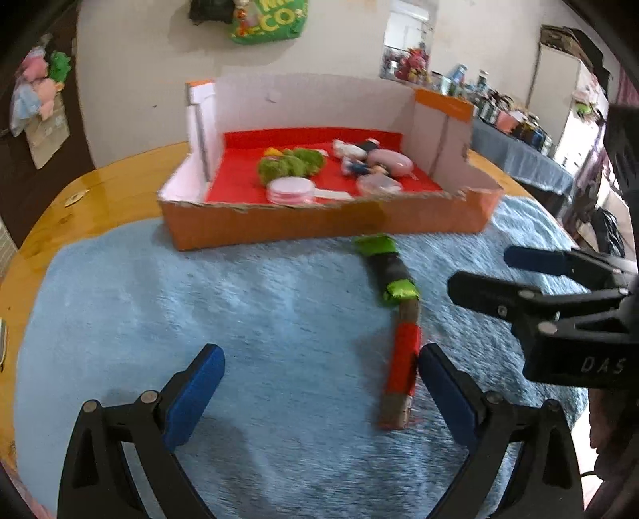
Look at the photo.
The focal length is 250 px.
Question: Depth-wise, the green-and-black wrapped bar seen at (386, 272) or the red-and-brown stick seen at (401, 367): which comes first?
Answer: the red-and-brown stick

Question: what is distance of the blue towel seen at (239, 319) to the camera
Answer: Looks like 5.1 in.

Question: Depth ordering question: the orange cardboard box seen at (319, 223) in front of the point at (467, 180) relative to the camera? Yes or no?
Answer: yes

Question: How far back is the point at (256, 237) relative to the point at (262, 340), as seen by the camera?
Answer: 1.5 in, approximately.

